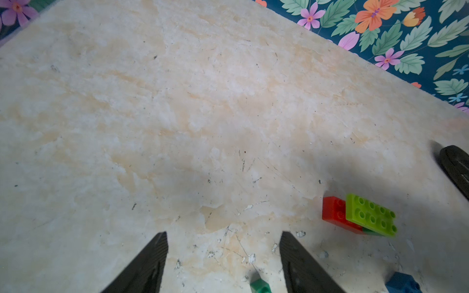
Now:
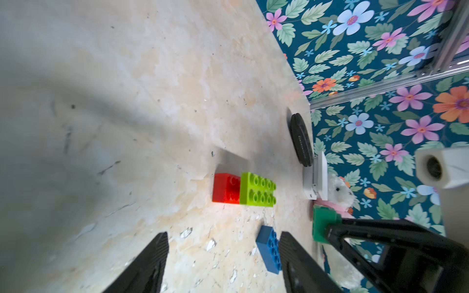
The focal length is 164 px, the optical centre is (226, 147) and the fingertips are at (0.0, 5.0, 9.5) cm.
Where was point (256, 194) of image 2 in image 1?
[362, 212]
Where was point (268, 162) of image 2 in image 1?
[398, 201]
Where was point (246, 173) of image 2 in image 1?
[351, 195]
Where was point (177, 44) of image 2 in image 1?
[288, 113]
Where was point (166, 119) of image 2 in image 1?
[284, 156]
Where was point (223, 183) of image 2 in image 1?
[330, 205]
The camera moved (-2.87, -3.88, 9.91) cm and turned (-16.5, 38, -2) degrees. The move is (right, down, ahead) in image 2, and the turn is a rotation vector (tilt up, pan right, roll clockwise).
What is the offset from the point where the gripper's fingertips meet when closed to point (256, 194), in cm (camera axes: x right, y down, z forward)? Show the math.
In image 1: (362, 212)
Lens distortion: small
Without the rotation = (362, 212) rotated by (16.5, -38, 2) degrees = (226, 154)
Disparity in y = 154 - 194 = -40 px
Pixels from centre = 154 - 147 = 7 px
Depth = (focal length × move down - pixels from centre × move ahead) / disparity = (164 × (-3.88) - 7 × 9.91) / (-40) = (-636.32 - 69.37) / (-40) = -705.69 / (-40) = 17.6 cm
Right of the camera ≈ 3.1 cm
Down from the camera ≈ 4.8 cm
Offset = (right, down, depth) - fingertips = (3.1, 4.8, 17.6) - (0.0, 5.0, 9.5) = (3.1, -0.2, 8.1) cm
If I closed now, would that point be between the fingertips? no
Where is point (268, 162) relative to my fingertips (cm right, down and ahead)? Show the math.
In image 1: (398, 201)
Lens distortion: small
Without the rotation = (398, 201) rotated by (16.5, -38, 2) degrees = (247, 145)
Disparity in x = 247 - 268 = -21 px
Pixels from centre = 247 - 226 = 21 px
Depth = (focal length × move right - pixels from centre × move ahead) / disparity = (164 × (-2.87) - 21 × 9.91) / (-21) = (-470.68 - 208.11) / (-21) = -678.79 / (-21) = 32.3 cm
Right of the camera ≈ 8.1 cm
Down from the camera ≈ 2.8 cm
Offset = (right, down, depth) - fingertips = (8.1, 2.8, 32.3) - (0.0, 5.0, 9.5) = (8.1, -2.2, 22.8) cm
If I closed now, would that point be between the fingertips? no
